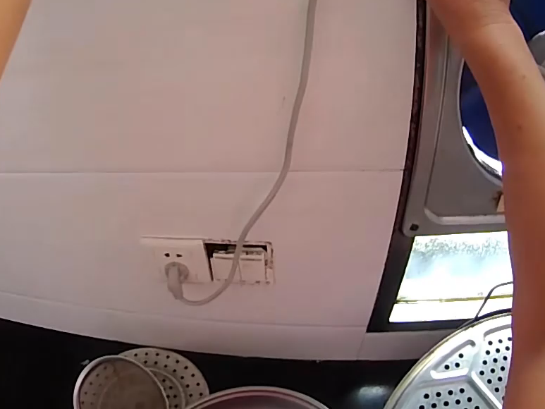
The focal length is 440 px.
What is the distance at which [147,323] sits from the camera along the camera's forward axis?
0.643 meters

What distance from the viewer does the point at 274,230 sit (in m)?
0.523

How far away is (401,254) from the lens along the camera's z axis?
0.538 m

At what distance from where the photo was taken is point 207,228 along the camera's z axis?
0.524 meters

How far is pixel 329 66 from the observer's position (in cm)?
35.8

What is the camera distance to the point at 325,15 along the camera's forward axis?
1.076 ft

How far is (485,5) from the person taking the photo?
0.869 ft
